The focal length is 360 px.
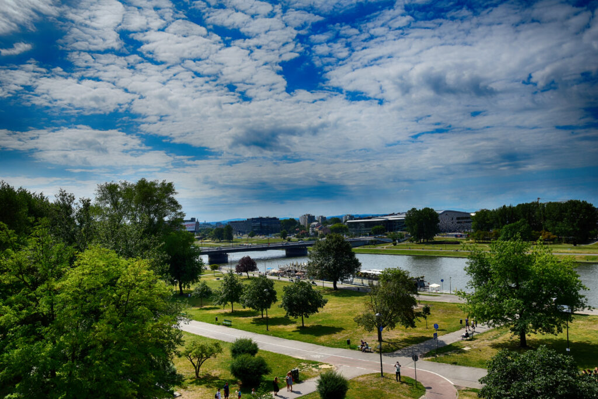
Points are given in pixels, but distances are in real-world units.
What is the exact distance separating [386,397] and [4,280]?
66.8 feet

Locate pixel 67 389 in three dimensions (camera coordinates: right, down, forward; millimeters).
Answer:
(-8775, 7215, 13555)

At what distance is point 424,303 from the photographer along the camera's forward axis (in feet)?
154

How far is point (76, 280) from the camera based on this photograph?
15.5 meters

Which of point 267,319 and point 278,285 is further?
point 278,285

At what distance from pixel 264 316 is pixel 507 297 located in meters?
26.8

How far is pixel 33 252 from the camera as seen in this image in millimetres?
16469

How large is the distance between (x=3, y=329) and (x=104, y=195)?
151ft

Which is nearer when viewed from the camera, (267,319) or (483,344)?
(483,344)

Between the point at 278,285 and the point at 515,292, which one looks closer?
the point at 515,292

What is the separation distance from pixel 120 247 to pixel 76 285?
1086 centimetres

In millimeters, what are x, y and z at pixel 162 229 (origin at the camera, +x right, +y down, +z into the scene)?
(-22935, 5009, 60156)

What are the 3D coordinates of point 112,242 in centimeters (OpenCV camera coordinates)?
(-1376, 314, 2638)

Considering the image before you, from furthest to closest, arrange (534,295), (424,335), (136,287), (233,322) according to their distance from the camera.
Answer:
(233,322), (424,335), (534,295), (136,287)

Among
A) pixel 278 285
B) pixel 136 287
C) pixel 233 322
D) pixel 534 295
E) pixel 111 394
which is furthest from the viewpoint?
pixel 278 285

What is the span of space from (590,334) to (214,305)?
43171 mm

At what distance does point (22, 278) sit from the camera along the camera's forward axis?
15.5 metres

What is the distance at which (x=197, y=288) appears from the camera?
5291 centimetres

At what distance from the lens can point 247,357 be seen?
24.2 metres

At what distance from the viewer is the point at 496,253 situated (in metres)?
33.0

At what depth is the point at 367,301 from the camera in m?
34.4

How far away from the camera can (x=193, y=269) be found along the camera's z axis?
5869 centimetres

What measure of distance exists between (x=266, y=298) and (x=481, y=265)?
892 inches
